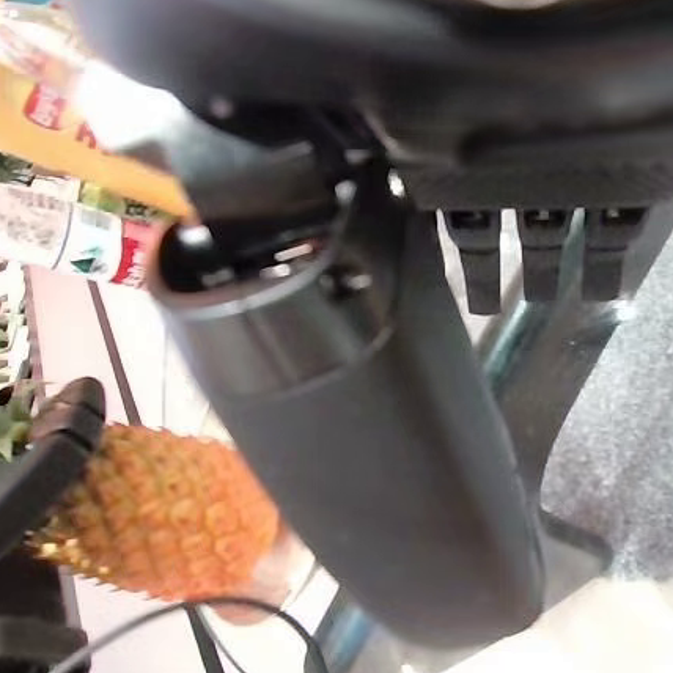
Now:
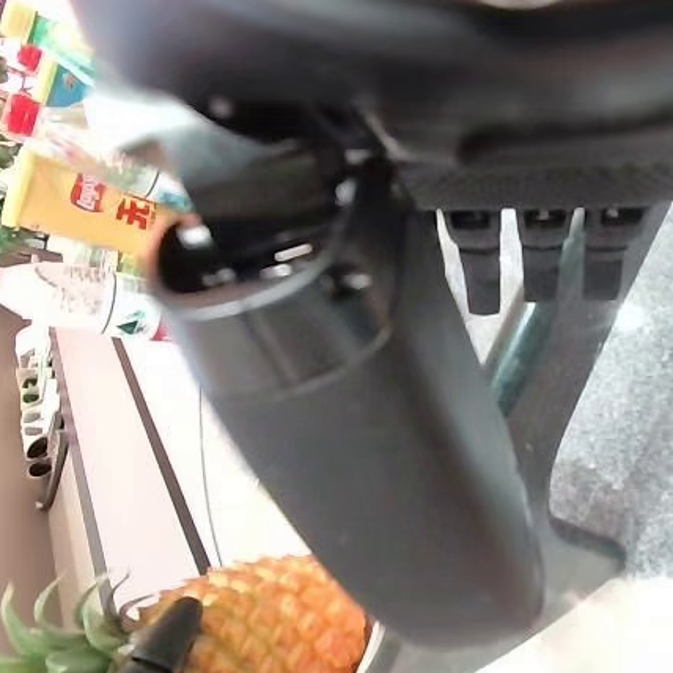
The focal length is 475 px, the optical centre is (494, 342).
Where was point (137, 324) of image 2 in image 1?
[94, 262]
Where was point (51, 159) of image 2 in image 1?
[3, 63]
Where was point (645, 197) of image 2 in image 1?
on the gripper
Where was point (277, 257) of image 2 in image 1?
on the gripper
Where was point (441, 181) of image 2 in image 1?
on the gripper
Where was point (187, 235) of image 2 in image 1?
on the gripper
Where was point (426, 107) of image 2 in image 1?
on the gripper
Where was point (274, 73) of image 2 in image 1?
on the gripper
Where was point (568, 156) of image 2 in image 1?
on the gripper
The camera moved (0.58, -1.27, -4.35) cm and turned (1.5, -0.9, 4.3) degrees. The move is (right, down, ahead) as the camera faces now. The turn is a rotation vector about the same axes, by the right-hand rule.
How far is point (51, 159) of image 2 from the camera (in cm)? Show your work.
Match in image 1: (3, 63)
Lens distortion: too large to triangulate
Estimated depth ≈ 34.8 cm
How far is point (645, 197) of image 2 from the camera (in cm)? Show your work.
Match in image 1: it moves with the camera, so can't triangulate
Estimated depth ≈ 6.8 cm
